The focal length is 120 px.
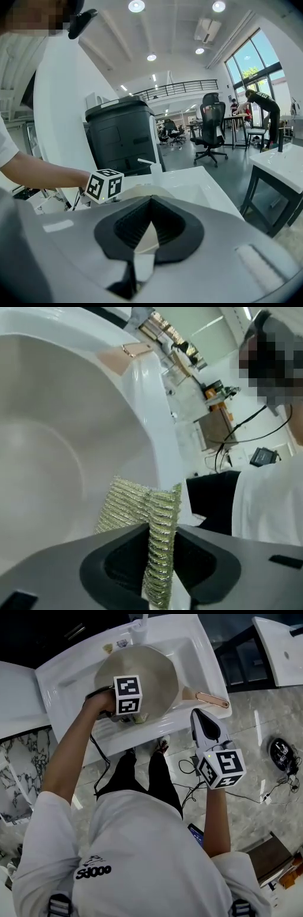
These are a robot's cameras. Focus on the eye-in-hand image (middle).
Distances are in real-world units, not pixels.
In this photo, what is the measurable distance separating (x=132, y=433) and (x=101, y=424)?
0.045 m

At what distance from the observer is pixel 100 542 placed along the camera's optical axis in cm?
6.6

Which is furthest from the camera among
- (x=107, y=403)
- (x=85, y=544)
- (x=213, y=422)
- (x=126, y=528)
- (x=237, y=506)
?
(x=213, y=422)

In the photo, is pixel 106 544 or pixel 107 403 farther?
pixel 107 403

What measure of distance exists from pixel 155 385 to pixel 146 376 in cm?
2.8

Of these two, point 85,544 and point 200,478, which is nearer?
point 85,544

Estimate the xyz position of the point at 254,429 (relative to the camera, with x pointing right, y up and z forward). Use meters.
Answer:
(3.080, 0.916, 2.844)

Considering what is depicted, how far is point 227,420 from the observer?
1969 mm

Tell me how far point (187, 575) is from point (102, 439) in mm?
181

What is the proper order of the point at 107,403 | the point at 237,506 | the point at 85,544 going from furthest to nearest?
the point at 237,506 → the point at 107,403 → the point at 85,544

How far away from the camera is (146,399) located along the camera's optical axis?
212 mm

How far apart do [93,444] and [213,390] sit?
166.51 inches

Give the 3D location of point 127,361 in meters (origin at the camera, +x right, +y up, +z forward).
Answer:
(-0.041, 0.160, 0.168)

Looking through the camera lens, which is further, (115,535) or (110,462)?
(110,462)

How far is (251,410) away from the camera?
2.777 m

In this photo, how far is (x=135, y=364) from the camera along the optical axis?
8.25 inches

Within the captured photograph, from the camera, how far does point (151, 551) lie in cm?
8.3

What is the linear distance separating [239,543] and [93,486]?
0.558 feet

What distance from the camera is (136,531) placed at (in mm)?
83

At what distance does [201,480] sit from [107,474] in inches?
14.86

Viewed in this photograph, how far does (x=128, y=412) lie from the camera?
0.515 ft

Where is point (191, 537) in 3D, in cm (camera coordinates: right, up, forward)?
(2.7, -5.5, 7.0)

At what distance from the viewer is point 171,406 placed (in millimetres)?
2147
